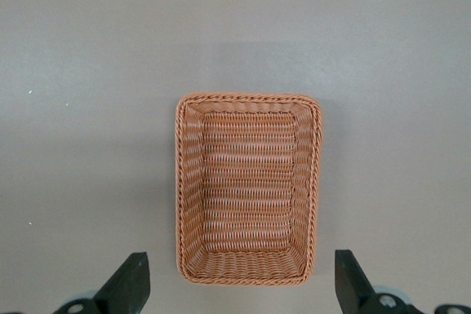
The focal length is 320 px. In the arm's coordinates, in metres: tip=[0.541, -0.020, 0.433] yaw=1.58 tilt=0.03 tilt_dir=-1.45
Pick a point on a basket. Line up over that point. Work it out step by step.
Basket: pixel (247, 148)
Spot straight below the gripper: (261, 146)
Gap right in the image ≈ -0.024 m
Gap up in the image ≈ -0.002 m
Image right, in the arm's axes = (cos(yaw), sin(yaw)) = (cos(1.58), sin(1.58)) = (-0.009, 1.000)
Image up, in the arm's axes = (-sin(yaw), cos(yaw)) = (-1.000, -0.009)
Move = gap right × image right + gap up × image up = -0.024 × (-0.009, 1.000) + (-0.002) × (-1.000, -0.009) = (0.002, -0.024) m
Target = tip + move = (0.541, -0.020) + (0.002, -0.024) = (0.543, -0.044) m
Length of the move = √(0.002² + (-0.024)²) = 0.024 m
Already lined up (within 0.02 m)? 0.024 ≥ 0.02, so no
